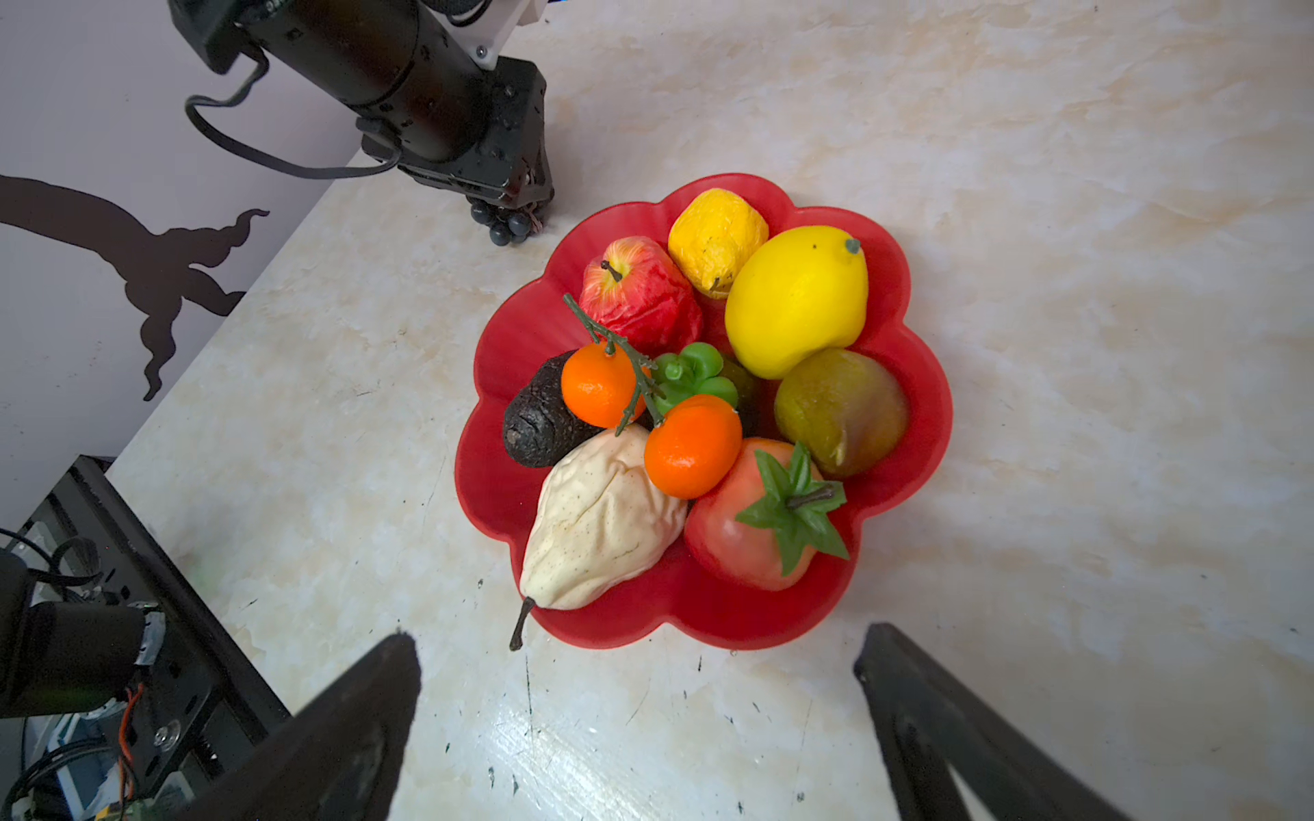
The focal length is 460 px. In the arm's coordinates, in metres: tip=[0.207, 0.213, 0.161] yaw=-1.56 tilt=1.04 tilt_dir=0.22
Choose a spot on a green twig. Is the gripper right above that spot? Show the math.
Green twig: at (604, 334)
Spot straight below the gripper: (753, 678)
Gap right in the image ≈ -0.039 m
Gap up in the image ≈ 0.127 m
Image right, in the arm's axes = (cos(yaw), sin(yaw)) = (cos(-1.56), sin(-1.56)) = (0.011, -1.000)
Image up, in the arm's axes = (-sin(yaw), cos(yaw)) = (1.000, 0.011)
Move = gap right × image right + gap up × image up = -0.039 × (0.011, -1.000) + 0.127 × (1.000, 0.011) = (0.127, 0.040) m
Goal = tip + move = (0.207, 0.213) + (0.127, 0.040) = (0.334, 0.253) m
Distance to move = √(0.127² + 0.040²) = 0.133 m
Lined up (within 0.02 m)? 0.133 ≥ 0.02, so no
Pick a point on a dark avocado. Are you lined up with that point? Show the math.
Dark avocado: at (536, 426)
Spot straight below the gripper: (753, 678)
Gap right in the image ≈ -0.086 m
Gap up in the image ≈ 0.102 m
Image right, in the arm's axes = (cos(yaw), sin(yaw)) = (cos(-1.56), sin(-1.56)) = (0.011, -1.000)
Image up, in the arm's axes = (-sin(yaw), cos(yaw)) = (1.000, 0.011)
Move = gap right × image right + gap up × image up = -0.086 × (0.011, -1.000) + 0.102 × (1.000, 0.011) = (0.101, 0.087) m
Goal = tip + move = (0.207, 0.213) + (0.101, 0.087) = (0.308, 0.300) m
Distance to move = √(0.101² + 0.087²) = 0.133 m
Lined up (within 0.02 m)? 0.133 ≥ 0.02, so no
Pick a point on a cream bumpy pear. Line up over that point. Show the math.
Cream bumpy pear: at (597, 525)
Spot straight below the gripper: (753, 678)
Gap right in the image ≈ -0.050 m
Gap up in the image ≈ 0.053 m
Image right, in the arm's axes = (cos(yaw), sin(yaw)) = (cos(-1.56), sin(-1.56)) = (0.011, -1.000)
Image up, in the arm's axes = (-sin(yaw), cos(yaw)) = (1.000, 0.011)
Move = gap right × image right + gap up × image up = -0.050 × (0.011, -1.000) + 0.053 × (1.000, 0.011) = (0.052, 0.051) m
Goal = tip + move = (0.207, 0.213) + (0.052, 0.051) = (0.259, 0.264) m
Distance to move = √(0.052² + 0.051²) = 0.073 m
Lined up to begin with (within 0.02 m)? 0.073 ≥ 0.02, so no
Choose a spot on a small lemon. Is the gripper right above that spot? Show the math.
Small lemon: at (714, 238)
Spot straight below the gripper: (753, 678)
Gap right in the image ≈ 0.013 m, after correcting for the viewing angle (in raw pixels, the point is left of the landing spot)
Gap up in the image ≈ 0.193 m
Image right, in the arm's axes = (cos(yaw), sin(yaw)) = (cos(-1.56), sin(-1.56)) = (0.011, -1.000)
Image up, in the arm's axes = (-sin(yaw), cos(yaw)) = (1.000, 0.011)
Move = gap right × image right + gap up × image up = 0.013 × (0.011, -1.000) + 0.193 × (1.000, 0.011) = (0.193, -0.011) m
Goal = tip + move = (0.207, 0.213) + (0.193, -0.011) = (0.400, 0.202) m
Distance to move = √(0.193² + (-0.011)²) = 0.193 m
Lined up (within 0.02 m)? 0.193 ≥ 0.02, so no
